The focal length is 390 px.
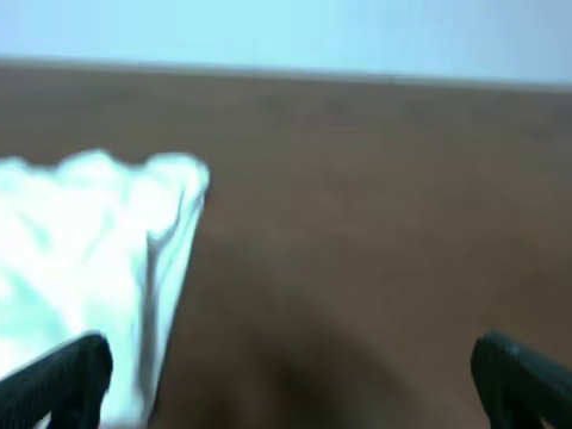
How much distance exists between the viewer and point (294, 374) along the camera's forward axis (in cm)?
25.1

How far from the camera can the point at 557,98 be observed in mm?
547

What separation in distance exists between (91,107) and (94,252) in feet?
0.98

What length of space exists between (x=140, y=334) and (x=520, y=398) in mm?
211

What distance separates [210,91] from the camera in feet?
1.75

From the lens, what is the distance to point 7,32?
0.56 metres

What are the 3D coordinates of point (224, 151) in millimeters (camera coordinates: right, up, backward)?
(-67, 69, -429)

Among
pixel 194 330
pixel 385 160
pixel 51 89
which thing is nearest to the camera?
pixel 194 330

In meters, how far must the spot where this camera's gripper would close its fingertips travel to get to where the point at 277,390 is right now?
0.17

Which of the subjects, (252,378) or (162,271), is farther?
(162,271)

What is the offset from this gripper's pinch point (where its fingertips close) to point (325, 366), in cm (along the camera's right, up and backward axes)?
(2.6, -6.7, -16.0)

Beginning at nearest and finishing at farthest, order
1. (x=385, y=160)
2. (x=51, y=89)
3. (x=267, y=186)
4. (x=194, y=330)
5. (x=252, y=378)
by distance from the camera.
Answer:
(x=252, y=378), (x=194, y=330), (x=267, y=186), (x=385, y=160), (x=51, y=89)

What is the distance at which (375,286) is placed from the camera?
30.2 cm

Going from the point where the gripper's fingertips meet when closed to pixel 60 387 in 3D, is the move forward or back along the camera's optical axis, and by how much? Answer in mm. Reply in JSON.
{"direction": "back", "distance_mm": 20}

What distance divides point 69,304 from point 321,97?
1.316 ft

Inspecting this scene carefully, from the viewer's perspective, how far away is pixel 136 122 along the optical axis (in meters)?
0.47

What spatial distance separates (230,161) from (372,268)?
0.19 meters

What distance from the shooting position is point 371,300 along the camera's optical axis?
29.2 centimetres

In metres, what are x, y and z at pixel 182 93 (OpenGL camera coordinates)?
(-0.140, 0.164, -0.527)

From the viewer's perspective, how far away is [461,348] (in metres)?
0.27

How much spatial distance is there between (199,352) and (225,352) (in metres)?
0.02

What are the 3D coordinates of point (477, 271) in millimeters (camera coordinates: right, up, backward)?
(158, -47, -316)

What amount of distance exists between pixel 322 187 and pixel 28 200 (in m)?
0.26

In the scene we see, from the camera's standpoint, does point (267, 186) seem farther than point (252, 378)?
Yes

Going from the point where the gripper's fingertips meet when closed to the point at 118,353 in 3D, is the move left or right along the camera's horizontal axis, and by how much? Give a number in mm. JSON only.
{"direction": "left", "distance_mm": 98}

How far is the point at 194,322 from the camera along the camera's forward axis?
0.28 meters

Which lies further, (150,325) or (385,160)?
(385,160)
